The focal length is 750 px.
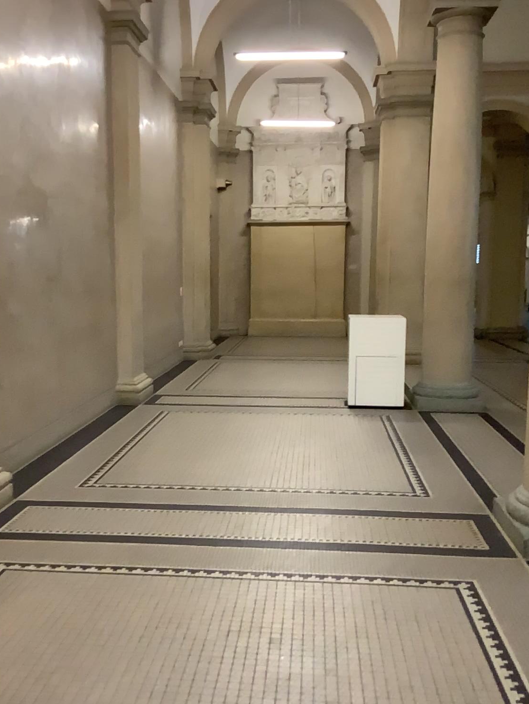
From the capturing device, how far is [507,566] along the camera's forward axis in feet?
12.5

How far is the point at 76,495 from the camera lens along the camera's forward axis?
4867mm

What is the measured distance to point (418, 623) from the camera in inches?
126

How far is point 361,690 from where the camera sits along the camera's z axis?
8.84ft

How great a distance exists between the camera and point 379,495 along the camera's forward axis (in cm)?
488

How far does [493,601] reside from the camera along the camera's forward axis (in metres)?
3.41

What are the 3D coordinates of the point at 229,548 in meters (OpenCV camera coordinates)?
(-0.19, 1.06, 4.04)

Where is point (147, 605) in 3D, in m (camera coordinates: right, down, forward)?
(-0.52, 1.14, 3.35)

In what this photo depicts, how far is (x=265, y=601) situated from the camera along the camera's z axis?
3.41 metres

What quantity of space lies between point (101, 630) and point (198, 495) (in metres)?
1.80

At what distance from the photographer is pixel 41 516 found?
14.8 feet

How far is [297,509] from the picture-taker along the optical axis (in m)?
4.66

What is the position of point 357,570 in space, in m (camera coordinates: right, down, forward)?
(0.47, 1.09, 3.78)
